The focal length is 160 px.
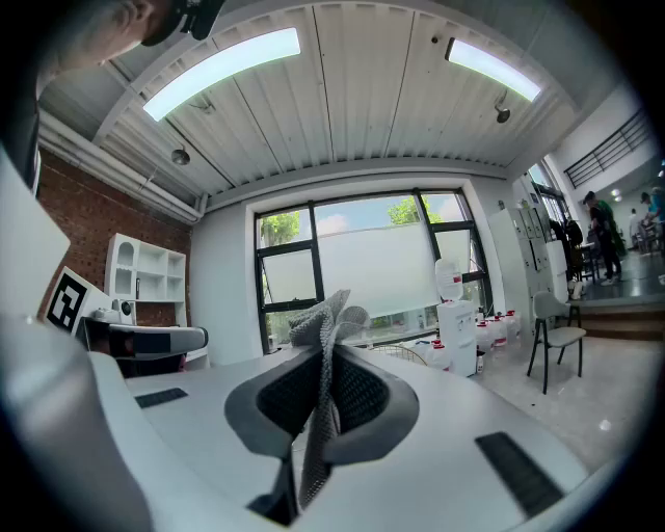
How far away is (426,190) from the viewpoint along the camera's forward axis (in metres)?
2.15

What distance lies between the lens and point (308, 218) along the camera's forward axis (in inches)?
88.79

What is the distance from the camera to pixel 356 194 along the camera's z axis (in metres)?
2.22

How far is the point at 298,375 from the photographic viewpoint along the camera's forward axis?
7.7 cm

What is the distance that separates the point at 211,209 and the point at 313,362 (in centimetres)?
283.2

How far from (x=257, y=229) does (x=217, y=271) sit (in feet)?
2.81

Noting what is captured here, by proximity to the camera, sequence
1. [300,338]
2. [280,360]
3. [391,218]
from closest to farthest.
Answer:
1. [280,360]
2. [300,338]
3. [391,218]

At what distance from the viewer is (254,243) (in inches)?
85.92

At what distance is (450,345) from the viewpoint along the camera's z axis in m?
1.22

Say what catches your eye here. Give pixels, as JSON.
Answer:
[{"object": "grey knitted cloth", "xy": [327, 323]}]

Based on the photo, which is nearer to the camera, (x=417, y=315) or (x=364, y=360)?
(x=364, y=360)

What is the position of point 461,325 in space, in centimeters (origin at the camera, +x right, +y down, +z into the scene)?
(131.0, 56.4, 121.1)

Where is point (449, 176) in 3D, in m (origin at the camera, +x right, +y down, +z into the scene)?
(1.858, -1.418, 1.842)

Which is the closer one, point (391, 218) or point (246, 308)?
point (246, 308)

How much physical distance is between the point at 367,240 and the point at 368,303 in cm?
87.7

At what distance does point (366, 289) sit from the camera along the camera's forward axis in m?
2.05

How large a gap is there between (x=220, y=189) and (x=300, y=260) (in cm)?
166.1

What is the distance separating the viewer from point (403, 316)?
77.28 inches
